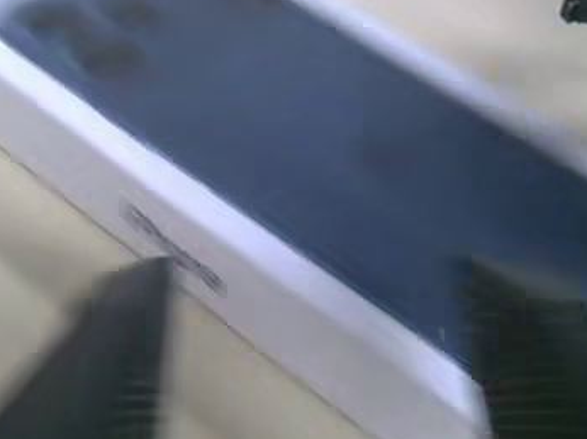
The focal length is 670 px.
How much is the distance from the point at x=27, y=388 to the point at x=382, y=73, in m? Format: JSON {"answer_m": 0.131}
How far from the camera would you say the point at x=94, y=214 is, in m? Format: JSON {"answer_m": 0.157}
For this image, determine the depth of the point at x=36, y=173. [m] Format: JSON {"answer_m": 0.163}
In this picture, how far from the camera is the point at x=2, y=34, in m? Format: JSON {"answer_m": 0.153}
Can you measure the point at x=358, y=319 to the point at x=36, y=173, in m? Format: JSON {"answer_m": 0.090}
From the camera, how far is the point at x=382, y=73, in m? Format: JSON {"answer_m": 0.177}
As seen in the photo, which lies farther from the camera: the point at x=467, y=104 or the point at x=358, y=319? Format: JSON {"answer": "point at x=467, y=104"}
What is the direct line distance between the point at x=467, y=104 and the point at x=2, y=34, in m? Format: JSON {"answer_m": 0.117}
